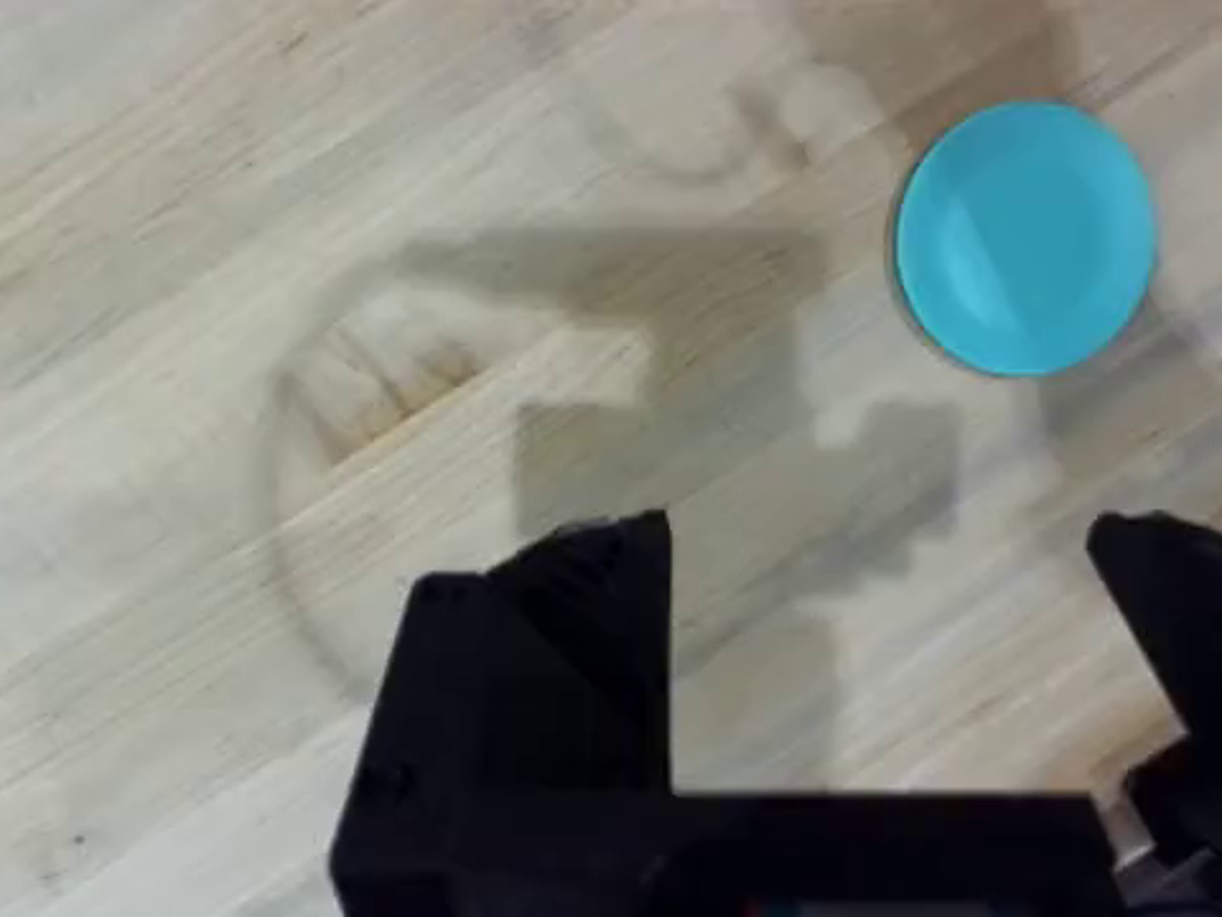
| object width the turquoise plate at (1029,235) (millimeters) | 117 |
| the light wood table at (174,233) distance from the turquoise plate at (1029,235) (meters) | 0.35 |
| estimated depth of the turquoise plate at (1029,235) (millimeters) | 398 |
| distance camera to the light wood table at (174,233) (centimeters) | 37 |
